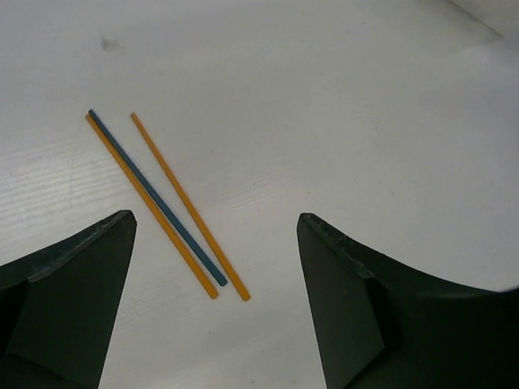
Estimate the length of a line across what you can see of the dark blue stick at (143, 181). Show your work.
True size ≈ 18.5 cm
Opposite edges: (89, 112), (224, 284)
Apparent size = √((224 - 89)² + (284 - 112)²) = 219 px
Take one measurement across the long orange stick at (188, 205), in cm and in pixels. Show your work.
True size ≈ 18.8 cm
Opposite edges: (132, 114), (247, 299)
Apparent size = √((247 - 132)² + (299 - 114)²) = 218 px
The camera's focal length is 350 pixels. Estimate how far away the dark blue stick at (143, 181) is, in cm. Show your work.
Distance = focal length · true size / apparent size = 350 · 18.5 / 219 = 29.6 cm
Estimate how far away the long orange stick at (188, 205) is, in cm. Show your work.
Distance = focal length · true size / apparent size = 350 · 18.8 / 218 = 30.2 cm
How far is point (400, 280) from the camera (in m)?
0.077
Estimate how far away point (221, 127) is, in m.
0.322
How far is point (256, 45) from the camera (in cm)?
34.7
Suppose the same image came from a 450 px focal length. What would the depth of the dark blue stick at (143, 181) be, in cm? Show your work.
Distance = focal length · true size / apparent size = 450 · 18.5 / 219 = 38.0 cm
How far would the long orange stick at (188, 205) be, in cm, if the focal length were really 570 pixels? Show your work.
Distance = focal length · true size / apparent size = 570 · 18.8 / 218 = 49.2 cm
